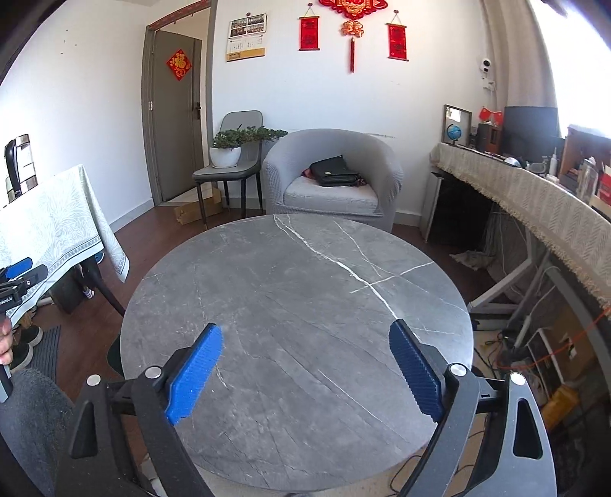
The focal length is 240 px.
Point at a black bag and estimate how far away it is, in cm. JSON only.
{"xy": [332, 171], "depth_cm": 131.9}
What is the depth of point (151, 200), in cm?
206.9
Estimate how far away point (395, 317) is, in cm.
26.3
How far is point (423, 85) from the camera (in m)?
1.16
